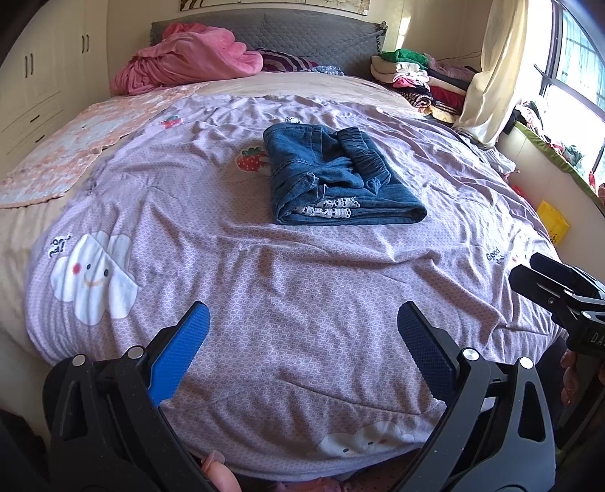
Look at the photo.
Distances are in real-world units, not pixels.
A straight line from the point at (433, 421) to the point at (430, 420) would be 0.004 meters long.
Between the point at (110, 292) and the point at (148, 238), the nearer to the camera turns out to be the point at (110, 292).
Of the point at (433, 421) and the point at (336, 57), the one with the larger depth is the point at (336, 57).
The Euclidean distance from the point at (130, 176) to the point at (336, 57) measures 2.020 meters.
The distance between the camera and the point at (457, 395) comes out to 0.045 meters.
